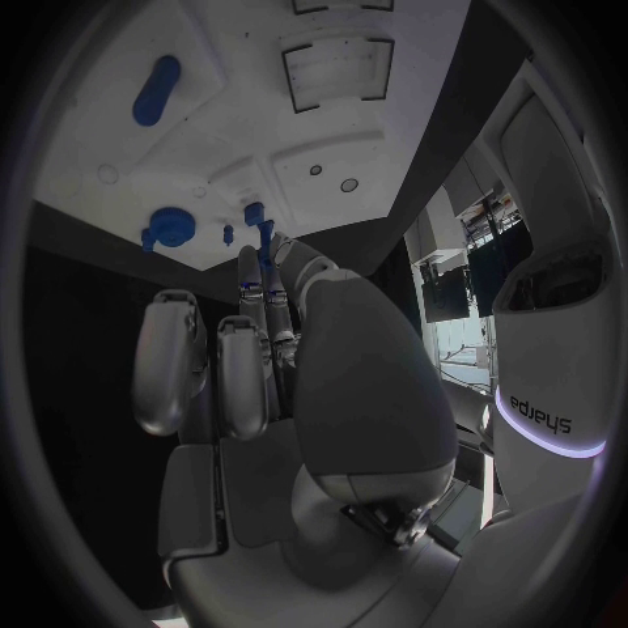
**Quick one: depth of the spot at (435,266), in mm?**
~1612 mm

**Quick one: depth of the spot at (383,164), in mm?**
~166 mm

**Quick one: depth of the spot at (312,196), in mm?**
~205 mm

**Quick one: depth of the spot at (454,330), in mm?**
~2961 mm

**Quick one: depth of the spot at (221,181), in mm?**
~148 mm

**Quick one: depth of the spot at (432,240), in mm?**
~1254 mm

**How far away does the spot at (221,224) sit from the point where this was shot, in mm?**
~215 mm

